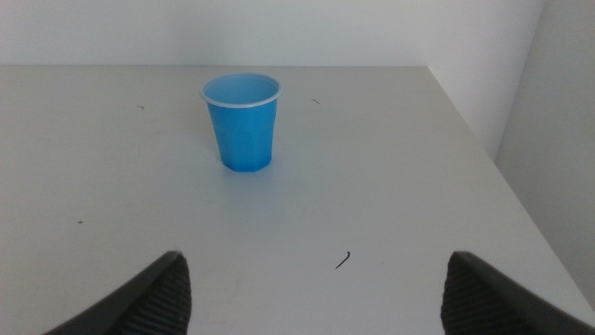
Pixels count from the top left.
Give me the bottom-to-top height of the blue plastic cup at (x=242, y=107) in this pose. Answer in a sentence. It's 0.076 m tall.
